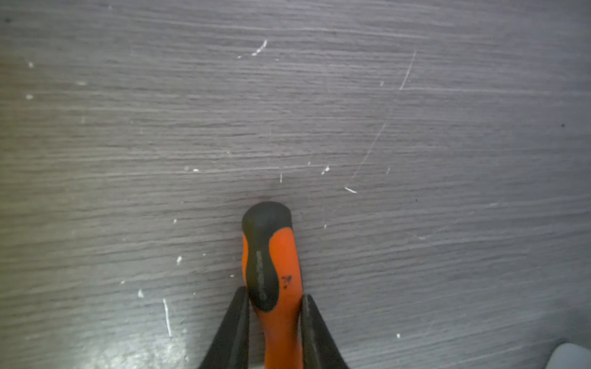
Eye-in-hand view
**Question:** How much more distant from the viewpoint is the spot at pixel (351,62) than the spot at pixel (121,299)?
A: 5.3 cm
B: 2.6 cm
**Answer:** B

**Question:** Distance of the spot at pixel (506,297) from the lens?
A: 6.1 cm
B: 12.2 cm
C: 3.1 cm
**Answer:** B

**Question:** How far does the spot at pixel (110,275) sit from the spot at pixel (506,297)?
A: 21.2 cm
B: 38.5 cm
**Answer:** A

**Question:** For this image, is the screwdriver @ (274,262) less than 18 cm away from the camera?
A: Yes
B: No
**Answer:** A

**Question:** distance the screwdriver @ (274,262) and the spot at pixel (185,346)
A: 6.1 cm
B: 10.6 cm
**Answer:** A

